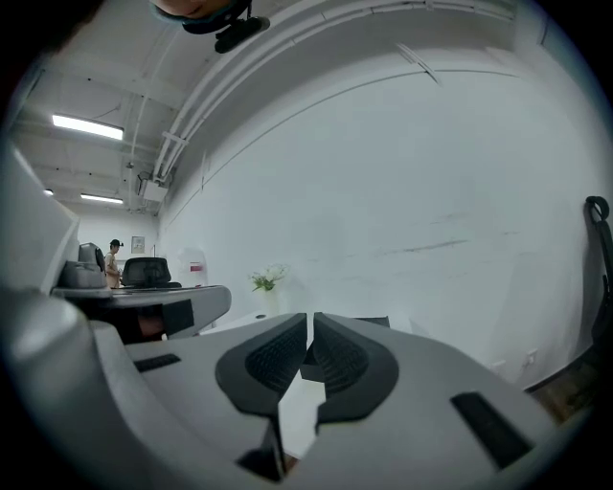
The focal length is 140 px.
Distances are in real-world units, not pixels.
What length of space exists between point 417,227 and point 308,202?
0.509 metres

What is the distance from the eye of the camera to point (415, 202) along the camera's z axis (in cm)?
49.3

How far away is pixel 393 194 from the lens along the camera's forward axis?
0.536 metres

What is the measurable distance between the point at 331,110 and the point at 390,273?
947mm

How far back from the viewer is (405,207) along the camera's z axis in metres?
0.513

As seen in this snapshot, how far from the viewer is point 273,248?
2.729ft

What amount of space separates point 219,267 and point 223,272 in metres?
0.076

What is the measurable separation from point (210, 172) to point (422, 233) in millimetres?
1905

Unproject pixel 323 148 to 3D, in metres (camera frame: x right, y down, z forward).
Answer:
(0.080, -0.520, 0.696)

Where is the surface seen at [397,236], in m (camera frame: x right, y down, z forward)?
(0.355, -0.033, 0.529)

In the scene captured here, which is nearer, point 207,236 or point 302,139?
point 302,139

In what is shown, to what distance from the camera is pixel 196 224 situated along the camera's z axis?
143.5cm

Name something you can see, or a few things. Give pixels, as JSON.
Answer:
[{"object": "box", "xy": [373, 322]}]

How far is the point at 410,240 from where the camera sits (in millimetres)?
502

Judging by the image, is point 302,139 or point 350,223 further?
point 302,139

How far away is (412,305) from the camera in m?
0.485

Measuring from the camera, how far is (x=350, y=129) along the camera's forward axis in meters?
0.626
